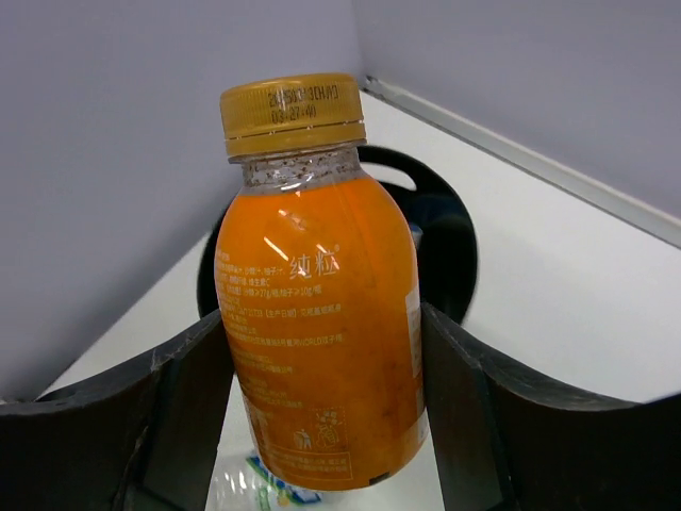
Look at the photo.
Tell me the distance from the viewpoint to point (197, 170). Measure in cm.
59.5 cm
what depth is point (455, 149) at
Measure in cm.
61.6 cm
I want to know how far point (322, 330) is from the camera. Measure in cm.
10.5 cm
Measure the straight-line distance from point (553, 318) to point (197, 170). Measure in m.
0.502 m
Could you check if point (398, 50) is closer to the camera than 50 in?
yes
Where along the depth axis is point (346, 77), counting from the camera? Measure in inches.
4.4 in
